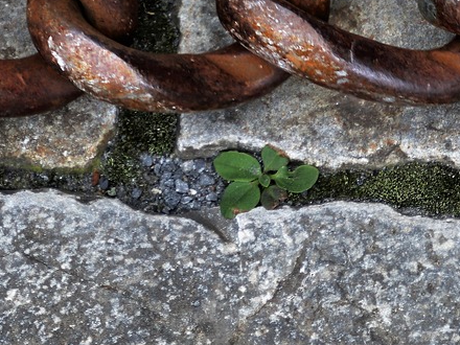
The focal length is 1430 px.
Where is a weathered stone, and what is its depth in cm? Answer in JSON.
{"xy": [134, 328], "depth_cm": 68.9}
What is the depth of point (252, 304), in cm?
69.0
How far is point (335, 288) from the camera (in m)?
0.69
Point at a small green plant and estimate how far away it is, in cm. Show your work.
Position in the image: (259, 180)
Edges: (228, 184), (319, 173)
Size in the image = sqrt((319 - 228)^2 + (184 - 173)^2) = 92 px
Real size ≈ 4.5 cm
Depth = focal length * real size / size in the image = 1430 * 4.5 / 92 = 69.9 cm
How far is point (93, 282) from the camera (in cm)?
69.3
